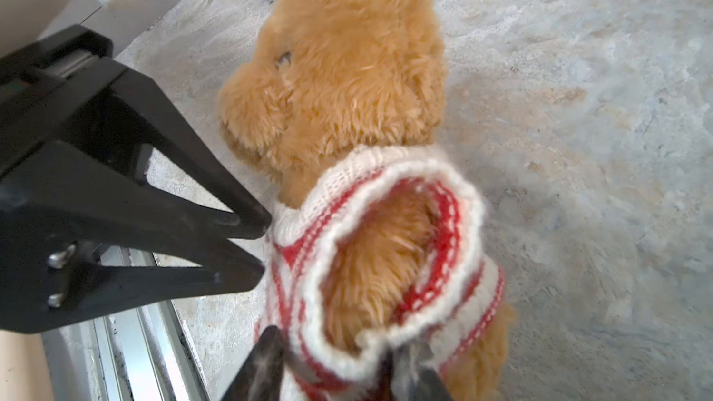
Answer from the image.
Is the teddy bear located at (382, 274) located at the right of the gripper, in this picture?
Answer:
Yes
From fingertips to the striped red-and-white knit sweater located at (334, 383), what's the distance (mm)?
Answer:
The Euclidean distance from the gripper fingertips to the striped red-and-white knit sweater located at (334, 383) is 13 mm.
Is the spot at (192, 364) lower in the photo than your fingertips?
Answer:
Yes.
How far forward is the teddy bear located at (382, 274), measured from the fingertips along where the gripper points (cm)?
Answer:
The approach-axis offset between the TCP and the teddy bear located at (382, 274) is 0.5 cm.
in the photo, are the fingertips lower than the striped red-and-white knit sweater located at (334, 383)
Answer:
No.
